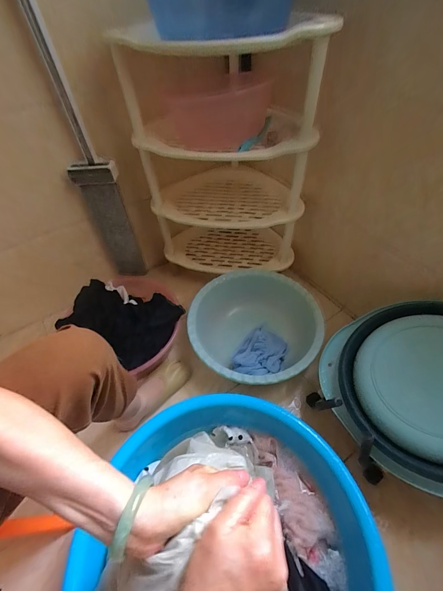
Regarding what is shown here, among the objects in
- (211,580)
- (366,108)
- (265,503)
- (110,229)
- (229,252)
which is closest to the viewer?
(211,580)

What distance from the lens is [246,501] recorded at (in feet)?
0.848

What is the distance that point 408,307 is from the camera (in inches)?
23.97

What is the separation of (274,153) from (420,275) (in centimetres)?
46.5

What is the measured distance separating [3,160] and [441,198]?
0.978 m

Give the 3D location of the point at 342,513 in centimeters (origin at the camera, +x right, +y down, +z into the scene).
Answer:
(23.1, 41.5, 51.7)

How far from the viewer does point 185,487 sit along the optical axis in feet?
0.874

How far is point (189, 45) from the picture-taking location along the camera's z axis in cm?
49.7

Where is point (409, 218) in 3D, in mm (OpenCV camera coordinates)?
(437, -178, 629)

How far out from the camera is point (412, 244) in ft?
2.149

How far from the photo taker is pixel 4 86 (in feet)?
1.809

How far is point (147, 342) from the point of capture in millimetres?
709

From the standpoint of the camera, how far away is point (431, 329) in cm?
55.8

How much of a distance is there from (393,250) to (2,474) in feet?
2.802

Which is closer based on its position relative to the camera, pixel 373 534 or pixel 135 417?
pixel 373 534

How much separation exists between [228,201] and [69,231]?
51.1 cm

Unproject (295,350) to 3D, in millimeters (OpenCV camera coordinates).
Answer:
(223, 166, 816)

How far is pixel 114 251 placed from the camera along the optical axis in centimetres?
92.7

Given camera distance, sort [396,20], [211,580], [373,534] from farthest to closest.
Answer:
[396,20] > [373,534] > [211,580]

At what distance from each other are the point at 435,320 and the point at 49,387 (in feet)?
2.292

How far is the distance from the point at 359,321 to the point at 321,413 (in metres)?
0.255

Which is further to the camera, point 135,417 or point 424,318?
point 135,417

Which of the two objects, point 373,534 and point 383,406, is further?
point 383,406
